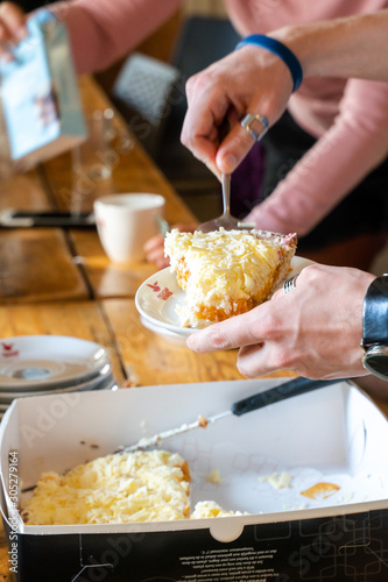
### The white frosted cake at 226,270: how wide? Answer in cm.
Roughly 10.0 cm

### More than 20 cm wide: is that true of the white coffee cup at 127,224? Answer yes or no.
No

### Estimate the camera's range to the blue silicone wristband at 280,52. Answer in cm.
Roughly 117.6 cm

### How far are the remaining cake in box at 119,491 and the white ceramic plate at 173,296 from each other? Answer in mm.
Roughly 173 mm

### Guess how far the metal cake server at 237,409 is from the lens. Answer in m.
Roughly 1.119 m

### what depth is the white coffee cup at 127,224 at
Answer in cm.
Roughly 158.7 cm

